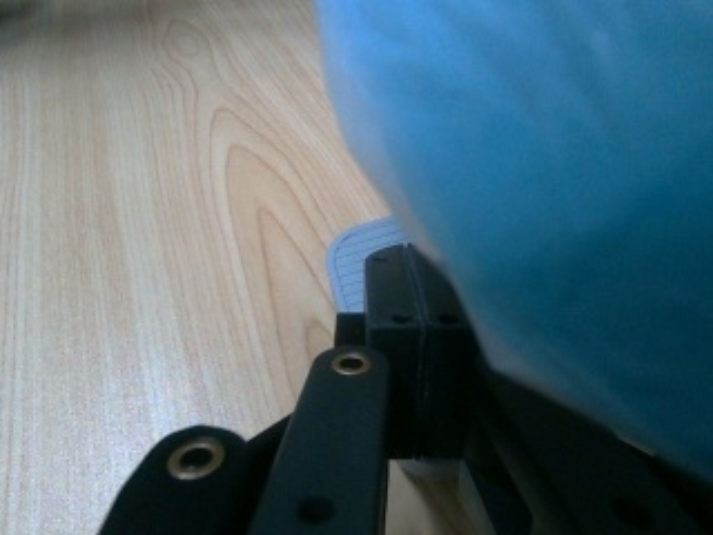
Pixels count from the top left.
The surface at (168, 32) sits 25.6cm from the camera.
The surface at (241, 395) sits 12.5cm from the camera.
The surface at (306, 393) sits 6.6cm from the camera.
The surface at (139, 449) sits 11.7cm from the camera.
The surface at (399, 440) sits 8.2cm from the camera.
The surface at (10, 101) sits 21.6cm from the camera.
